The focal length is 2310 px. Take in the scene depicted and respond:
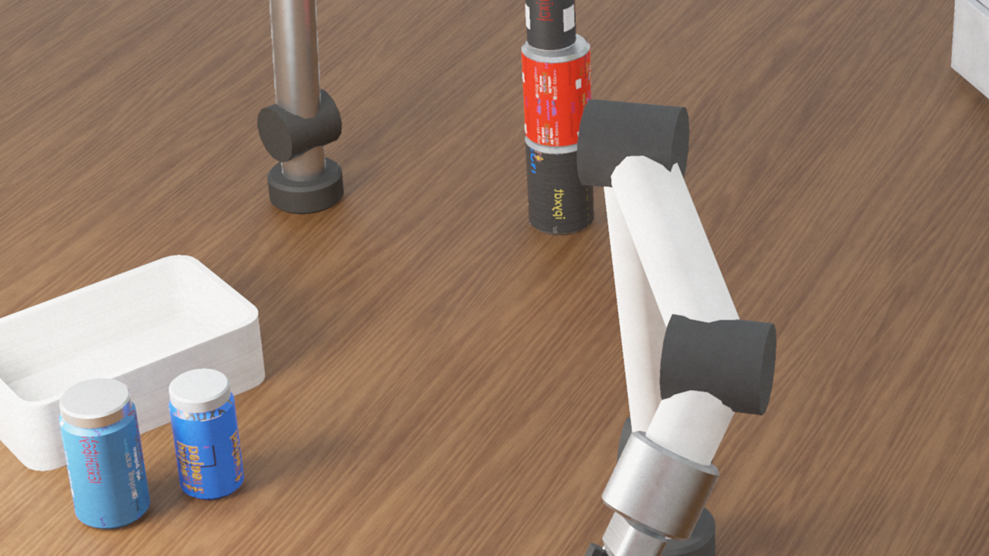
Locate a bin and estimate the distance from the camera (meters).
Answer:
[120,340], 2.433 meters

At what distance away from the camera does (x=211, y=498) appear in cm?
218.1

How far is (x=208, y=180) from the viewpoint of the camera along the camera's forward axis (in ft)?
8.972

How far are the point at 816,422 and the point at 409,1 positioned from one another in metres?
1.116

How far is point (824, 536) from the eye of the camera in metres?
2.098

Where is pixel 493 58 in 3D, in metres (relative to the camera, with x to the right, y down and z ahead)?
(-0.001, -0.283, 2.982)

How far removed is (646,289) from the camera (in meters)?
1.845

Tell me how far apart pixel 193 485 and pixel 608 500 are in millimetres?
624

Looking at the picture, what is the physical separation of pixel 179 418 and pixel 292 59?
566mm

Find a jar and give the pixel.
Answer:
(103, 453)

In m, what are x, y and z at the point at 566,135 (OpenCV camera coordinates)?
(0.079, -0.155, 2.516)

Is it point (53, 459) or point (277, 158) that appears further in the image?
point (277, 158)

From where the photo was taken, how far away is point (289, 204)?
2.646 m

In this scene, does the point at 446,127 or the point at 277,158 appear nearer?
the point at 277,158

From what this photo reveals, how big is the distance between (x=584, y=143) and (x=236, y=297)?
70.7cm

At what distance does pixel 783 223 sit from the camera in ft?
8.478

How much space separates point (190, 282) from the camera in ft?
8.006

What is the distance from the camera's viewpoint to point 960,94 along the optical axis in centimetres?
283.3

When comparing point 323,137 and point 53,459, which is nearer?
point 53,459
